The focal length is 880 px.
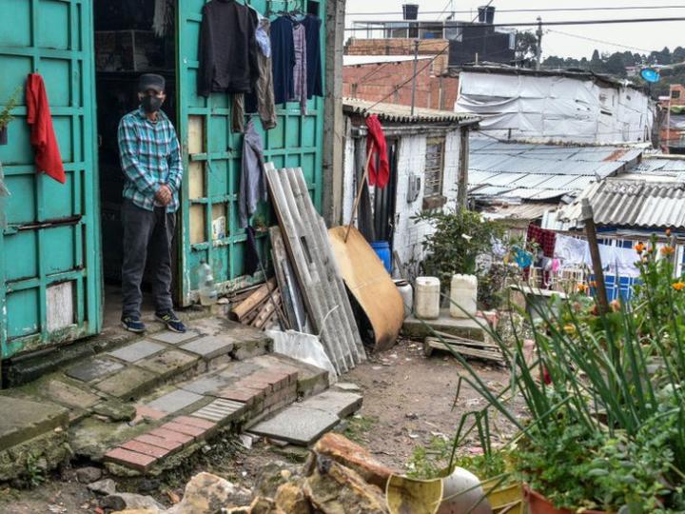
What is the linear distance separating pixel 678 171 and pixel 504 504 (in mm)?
22356

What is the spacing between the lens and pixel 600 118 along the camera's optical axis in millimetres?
29863

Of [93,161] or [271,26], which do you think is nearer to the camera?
[93,161]

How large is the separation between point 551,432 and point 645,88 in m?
36.7

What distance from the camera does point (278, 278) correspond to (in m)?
9.39

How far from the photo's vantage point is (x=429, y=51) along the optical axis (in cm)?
3129

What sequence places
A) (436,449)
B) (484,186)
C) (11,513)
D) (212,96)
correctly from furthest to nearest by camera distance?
(484,186)
(212,96)
(11,513)
(436,449)

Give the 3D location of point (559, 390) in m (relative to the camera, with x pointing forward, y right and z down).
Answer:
(3.13, 0.77, 0.48)

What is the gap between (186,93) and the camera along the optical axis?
8216 mm

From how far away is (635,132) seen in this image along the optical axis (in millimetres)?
36335

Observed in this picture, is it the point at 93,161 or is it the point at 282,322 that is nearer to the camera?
the point at 93,161

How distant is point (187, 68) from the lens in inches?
324

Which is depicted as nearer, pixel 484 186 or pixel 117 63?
pixel 117 63

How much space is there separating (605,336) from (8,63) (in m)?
4.61

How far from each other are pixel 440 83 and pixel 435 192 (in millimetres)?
16847

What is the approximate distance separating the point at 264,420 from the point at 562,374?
422 cm

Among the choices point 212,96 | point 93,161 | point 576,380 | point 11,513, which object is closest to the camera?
point 576,380

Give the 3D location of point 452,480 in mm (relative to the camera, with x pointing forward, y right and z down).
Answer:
(3192, 398, 809)

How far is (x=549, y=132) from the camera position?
29.2 metres

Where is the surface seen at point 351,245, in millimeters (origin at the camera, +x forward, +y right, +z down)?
(10578, 108, -143)

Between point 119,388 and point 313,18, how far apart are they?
5.24 m

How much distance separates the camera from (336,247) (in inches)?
403

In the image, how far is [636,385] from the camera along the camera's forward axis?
2.91 m
